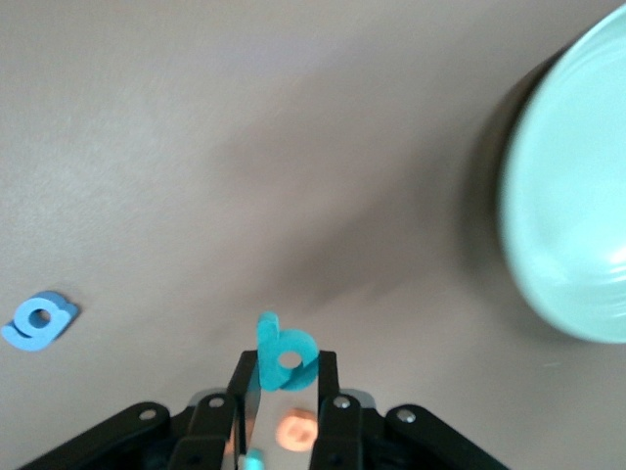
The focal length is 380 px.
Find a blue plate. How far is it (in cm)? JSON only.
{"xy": [561, 214], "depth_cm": 23.0}
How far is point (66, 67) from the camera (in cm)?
18.2
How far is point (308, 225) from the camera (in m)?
0.217
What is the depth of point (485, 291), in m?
0.242
